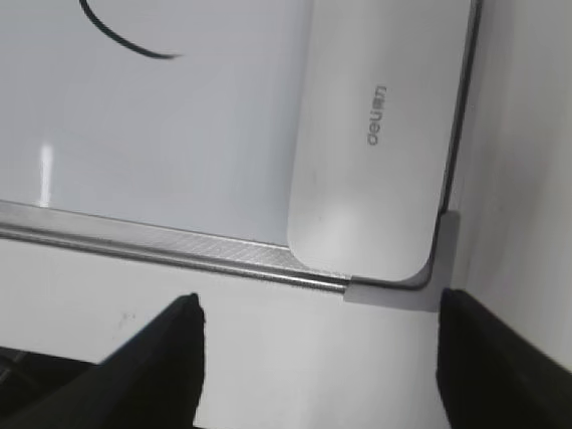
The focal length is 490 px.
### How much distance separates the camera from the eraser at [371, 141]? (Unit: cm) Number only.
20.0

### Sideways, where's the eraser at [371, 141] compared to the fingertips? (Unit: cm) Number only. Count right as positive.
+2.3

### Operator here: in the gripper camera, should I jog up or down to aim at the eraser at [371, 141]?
up

